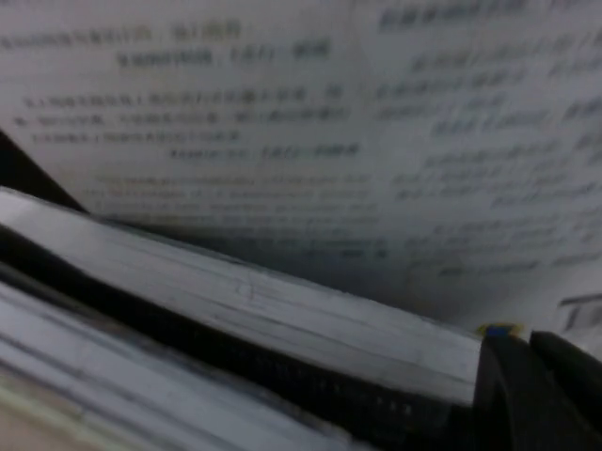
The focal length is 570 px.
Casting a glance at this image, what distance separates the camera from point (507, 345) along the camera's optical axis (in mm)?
107

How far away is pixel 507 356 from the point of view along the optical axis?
0.335 feet

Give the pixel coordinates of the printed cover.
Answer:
[281, 114]

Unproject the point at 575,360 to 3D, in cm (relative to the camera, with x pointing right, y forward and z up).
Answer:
(4.7, 10.0, -2.2)

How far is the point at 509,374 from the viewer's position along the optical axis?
3.78 inches

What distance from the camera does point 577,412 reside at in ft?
0.278

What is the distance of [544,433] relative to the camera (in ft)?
0.259

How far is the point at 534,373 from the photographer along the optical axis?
9.6 cm

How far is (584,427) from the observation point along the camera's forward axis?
81 mm

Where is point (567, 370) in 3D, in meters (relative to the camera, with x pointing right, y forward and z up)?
(0.045, 0.097, -0.023)

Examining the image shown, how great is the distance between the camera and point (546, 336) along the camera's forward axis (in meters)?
0.112
